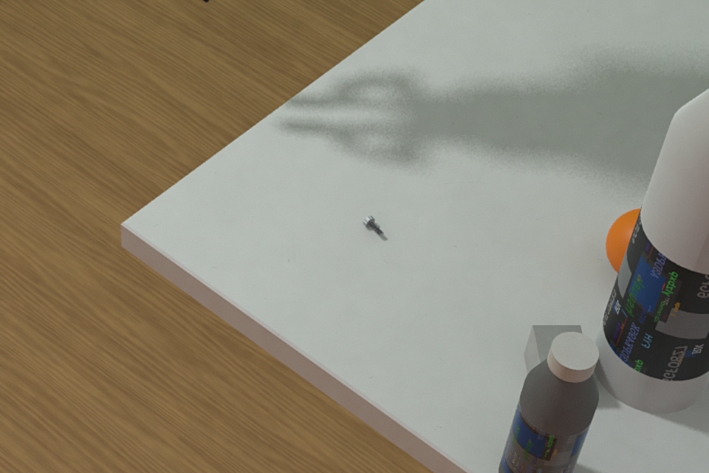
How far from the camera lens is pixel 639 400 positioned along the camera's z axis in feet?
3.36

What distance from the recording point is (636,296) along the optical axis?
38.05 inches

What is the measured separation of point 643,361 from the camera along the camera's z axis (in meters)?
0.99

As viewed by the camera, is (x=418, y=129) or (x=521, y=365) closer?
(x=521, y=365)

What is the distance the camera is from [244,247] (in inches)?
43.48

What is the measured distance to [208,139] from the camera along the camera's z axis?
87.61 inches

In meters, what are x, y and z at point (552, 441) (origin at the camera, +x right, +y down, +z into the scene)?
(0.128, 0.132, 0.911)

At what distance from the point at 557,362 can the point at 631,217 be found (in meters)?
0.25

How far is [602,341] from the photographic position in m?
1.03

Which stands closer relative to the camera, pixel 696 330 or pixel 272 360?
pixel 696 330

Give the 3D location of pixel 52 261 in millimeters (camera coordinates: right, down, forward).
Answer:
(-433, 36, 2029)

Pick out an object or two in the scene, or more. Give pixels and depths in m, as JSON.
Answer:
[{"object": "bottle", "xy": [554, 409], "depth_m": 0.893}]

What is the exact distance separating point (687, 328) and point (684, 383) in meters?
0.07

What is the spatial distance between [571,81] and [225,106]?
1.09 m

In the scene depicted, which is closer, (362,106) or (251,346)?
(362,106)

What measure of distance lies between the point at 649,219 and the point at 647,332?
0.298ft

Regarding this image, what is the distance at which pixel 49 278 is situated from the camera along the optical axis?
6.583 ft

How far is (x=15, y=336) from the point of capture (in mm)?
1933
